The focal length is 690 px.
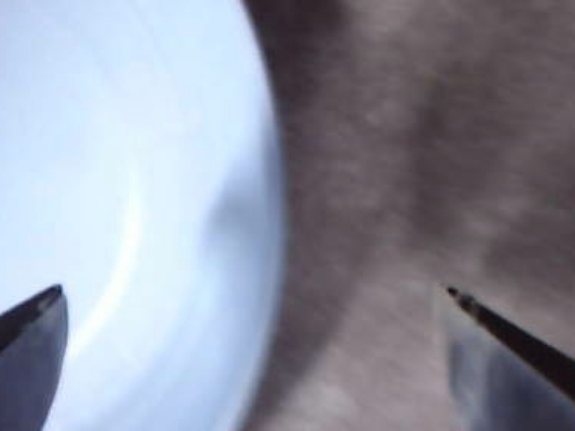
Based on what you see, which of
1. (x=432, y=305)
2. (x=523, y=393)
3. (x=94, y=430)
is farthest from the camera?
(x=94, y=430)

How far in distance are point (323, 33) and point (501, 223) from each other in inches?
2.19

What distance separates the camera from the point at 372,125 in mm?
150

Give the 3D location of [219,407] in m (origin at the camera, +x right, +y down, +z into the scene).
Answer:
(-0.014, 0.040, 0.147)

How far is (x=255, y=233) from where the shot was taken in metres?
0.144

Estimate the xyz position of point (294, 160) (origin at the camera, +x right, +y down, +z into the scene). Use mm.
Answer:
(2, -12, 157)

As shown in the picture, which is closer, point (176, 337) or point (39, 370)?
point (39, 370)

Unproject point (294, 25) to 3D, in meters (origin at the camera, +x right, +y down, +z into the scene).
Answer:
(0.002, -0.042, 0.152)

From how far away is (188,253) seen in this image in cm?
16.4

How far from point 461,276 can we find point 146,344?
76 millimetres

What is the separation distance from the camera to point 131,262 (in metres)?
0.169

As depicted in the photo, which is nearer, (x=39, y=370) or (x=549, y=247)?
(x=39, y=370)

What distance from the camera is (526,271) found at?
0.480 feet

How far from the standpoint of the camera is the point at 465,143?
14.6 cm

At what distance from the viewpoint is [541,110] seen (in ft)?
0.462

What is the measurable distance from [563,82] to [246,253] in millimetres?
73

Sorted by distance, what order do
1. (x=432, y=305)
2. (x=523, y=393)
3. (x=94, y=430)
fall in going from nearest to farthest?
(x=523, y=393) → (x=432, y=305) → (x=94, y=430)

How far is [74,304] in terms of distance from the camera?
174mm

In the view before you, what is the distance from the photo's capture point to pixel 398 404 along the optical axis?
15.8 cm

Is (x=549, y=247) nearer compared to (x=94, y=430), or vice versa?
(x=549, y=247)

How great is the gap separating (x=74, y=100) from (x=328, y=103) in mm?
62

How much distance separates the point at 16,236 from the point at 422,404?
0.107m
